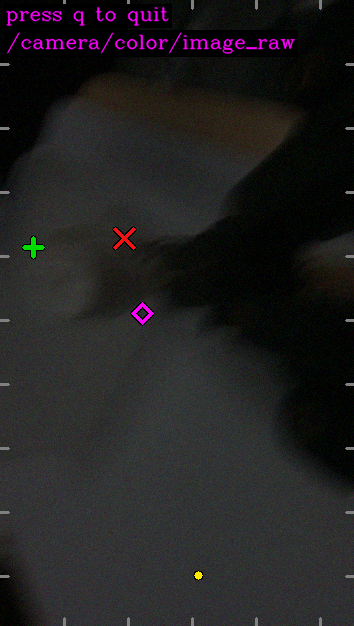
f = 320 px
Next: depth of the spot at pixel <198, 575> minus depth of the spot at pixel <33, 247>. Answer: Estimated -0.072 m.
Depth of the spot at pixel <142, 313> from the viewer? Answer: It's 0.251 m away.
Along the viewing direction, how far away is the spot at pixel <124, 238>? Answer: 0.113 m or so.
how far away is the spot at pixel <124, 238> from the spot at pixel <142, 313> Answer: Around 0.141 m.
